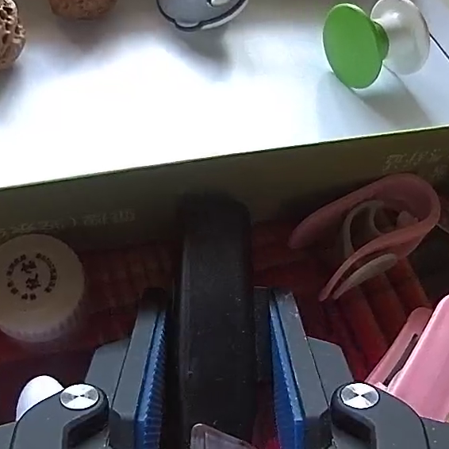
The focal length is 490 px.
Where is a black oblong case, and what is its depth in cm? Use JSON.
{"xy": [215, 314], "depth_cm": 10.1}
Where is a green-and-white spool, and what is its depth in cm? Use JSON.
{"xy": [372, 46], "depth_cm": 16.9}
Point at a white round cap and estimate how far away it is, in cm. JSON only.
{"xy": [32, 286], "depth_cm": 10.9}
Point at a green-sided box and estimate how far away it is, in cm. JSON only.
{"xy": [27, 223], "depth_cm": 11.6}
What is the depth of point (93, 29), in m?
0.193
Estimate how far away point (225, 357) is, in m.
0.096
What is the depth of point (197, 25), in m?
0.189
